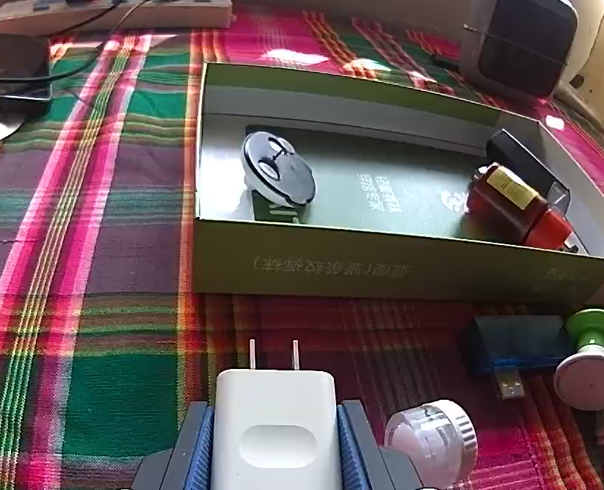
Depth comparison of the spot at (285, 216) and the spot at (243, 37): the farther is the spot at (243, 37).
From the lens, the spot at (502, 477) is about 5.3 inches away.
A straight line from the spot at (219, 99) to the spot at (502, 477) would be 9.5 inches long.
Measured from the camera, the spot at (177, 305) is 6.3 inches away.
